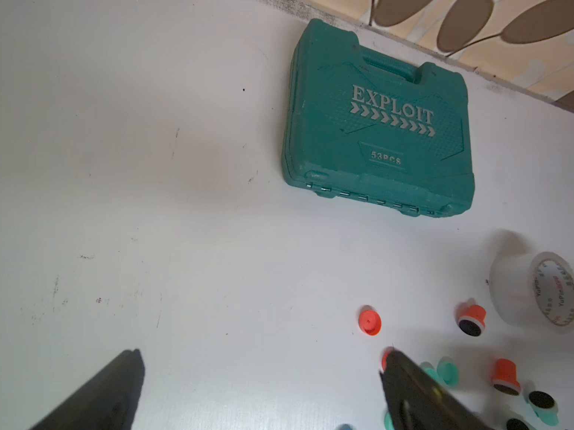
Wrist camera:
Reading the picture upward from its lower edge, which comes last, the red cap at x=506, y=383 or the tape roll? Answer: the tape roll
Which way must the camera pan, right or left, for the tape roll to leave the frame without ever passing the middle? Answer: left
For a grab at the centre of this view, which way should the robot correct to get the tape roll, right or left? Answer: right
